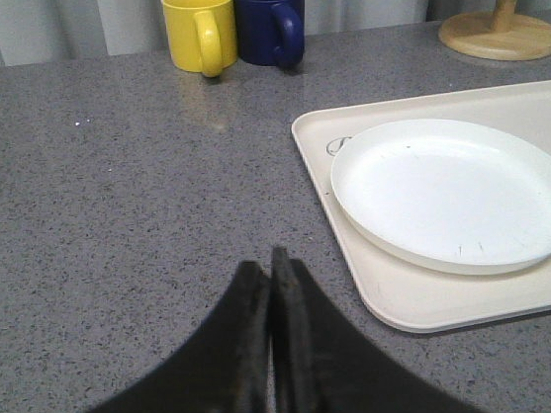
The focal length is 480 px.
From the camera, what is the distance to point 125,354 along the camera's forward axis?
30.2cm

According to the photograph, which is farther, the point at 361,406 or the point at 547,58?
the point at 547,58

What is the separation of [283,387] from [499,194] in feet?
1.170

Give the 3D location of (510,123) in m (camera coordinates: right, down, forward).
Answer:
(0.237, -0.083, 0.491)

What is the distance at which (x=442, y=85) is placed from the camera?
0.566m

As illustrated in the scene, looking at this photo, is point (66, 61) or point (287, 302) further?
point (66, 61)

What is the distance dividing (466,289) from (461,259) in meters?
0.026

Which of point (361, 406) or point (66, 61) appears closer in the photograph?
point (361, 406)

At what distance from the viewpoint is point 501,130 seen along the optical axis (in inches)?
17.67

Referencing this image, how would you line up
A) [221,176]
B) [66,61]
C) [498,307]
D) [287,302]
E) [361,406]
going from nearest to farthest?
[361,406] < [287,302] < [498,307] < [221,176] < [66,61]

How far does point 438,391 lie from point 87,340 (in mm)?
287

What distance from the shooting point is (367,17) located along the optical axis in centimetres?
70.7

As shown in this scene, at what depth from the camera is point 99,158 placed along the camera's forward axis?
1.541 ft

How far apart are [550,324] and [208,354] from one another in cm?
29.9

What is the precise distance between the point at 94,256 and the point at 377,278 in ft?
0.686

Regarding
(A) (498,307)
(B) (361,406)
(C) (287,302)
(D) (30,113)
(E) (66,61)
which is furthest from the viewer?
(E) (66,61)

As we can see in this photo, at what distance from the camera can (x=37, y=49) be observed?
65.0 centimetres

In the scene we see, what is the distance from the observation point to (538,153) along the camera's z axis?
0.423 meters

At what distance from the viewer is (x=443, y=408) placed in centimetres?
6.3

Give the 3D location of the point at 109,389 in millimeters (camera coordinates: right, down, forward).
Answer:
(-96, 105, 285)

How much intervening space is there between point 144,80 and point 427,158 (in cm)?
35.9

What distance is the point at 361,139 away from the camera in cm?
45.3

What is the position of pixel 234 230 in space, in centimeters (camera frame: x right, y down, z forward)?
(-3.2, 1.9, 38.4)
